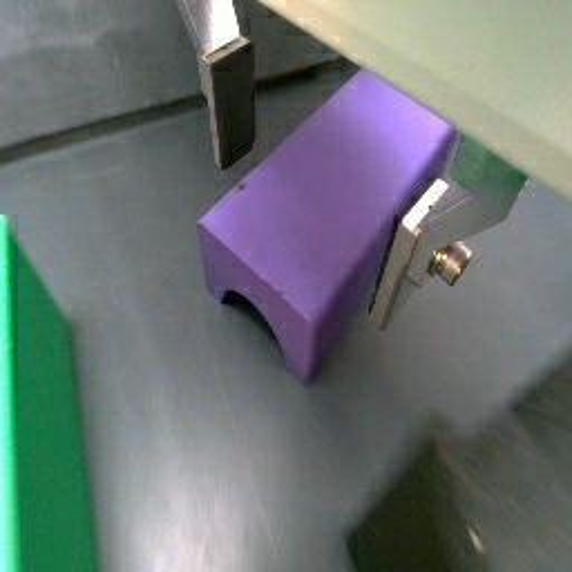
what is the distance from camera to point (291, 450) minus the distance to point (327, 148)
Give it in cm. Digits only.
-3
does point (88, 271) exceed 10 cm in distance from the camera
yes
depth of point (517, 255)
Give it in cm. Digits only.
19
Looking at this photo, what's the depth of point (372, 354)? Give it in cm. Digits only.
15
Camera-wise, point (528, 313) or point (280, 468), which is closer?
point (280, 468)
